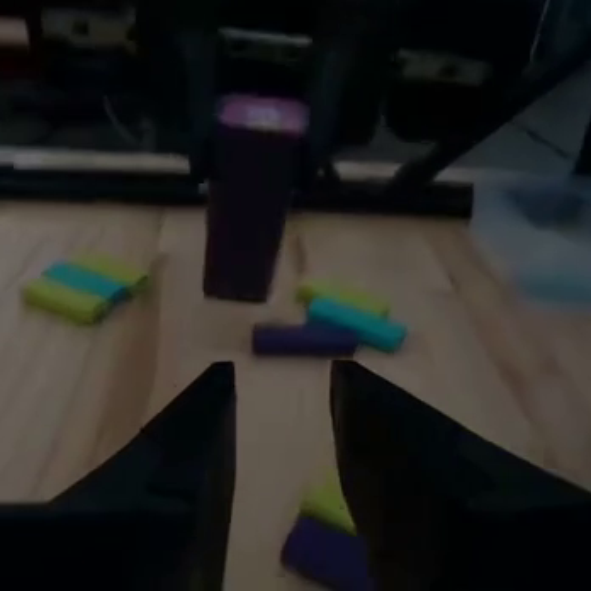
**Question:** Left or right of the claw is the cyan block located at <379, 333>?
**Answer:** Right

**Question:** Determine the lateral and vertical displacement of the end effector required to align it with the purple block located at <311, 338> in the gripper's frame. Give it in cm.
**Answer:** Right by 4.5 cm / down by 11.5 cm

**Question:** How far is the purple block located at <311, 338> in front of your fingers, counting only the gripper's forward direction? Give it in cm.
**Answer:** 26.9 cm

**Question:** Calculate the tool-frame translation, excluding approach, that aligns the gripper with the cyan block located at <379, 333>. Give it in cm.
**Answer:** Right by 9.7 cm / down by 11.5 cm

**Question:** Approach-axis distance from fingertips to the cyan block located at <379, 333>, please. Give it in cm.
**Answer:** 27.8 cm

